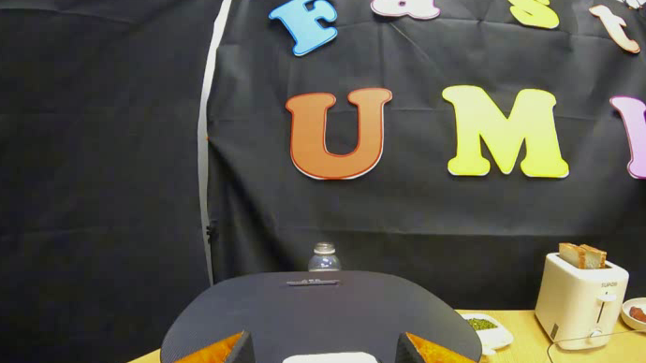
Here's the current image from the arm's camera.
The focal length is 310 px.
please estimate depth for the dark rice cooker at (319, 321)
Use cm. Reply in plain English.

I'd estimate 17.3 centimeters.

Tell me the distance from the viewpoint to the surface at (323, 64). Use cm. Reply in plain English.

About 88.2 centimeters.

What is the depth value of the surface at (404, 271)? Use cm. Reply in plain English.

Looks like 73.2 centimeters.

